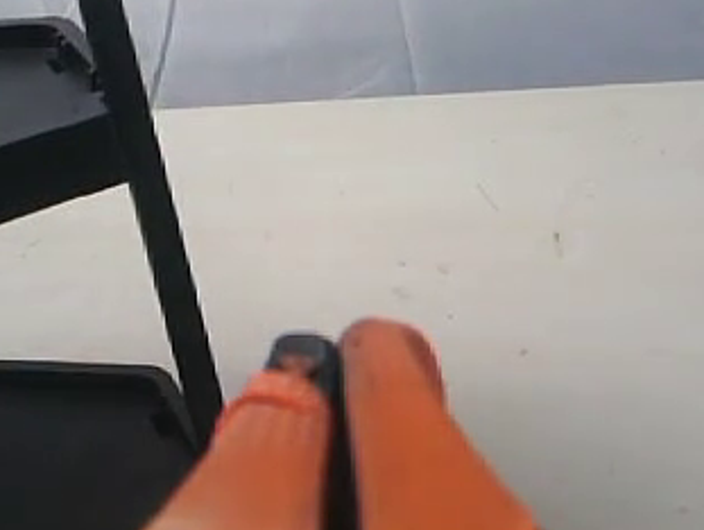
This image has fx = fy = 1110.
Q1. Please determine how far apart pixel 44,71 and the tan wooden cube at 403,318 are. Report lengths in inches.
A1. No tan wooden cube visible

Q2. Need depth of the rack post from the camera. Report lengths in inches.
A2. 11.4

Q3. Taking 20 inches as the threshold, is pixel 634,23 beyond it from the camera? True or false?
A3. True

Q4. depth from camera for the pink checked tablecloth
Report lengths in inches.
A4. Pink checked tablecloth not found

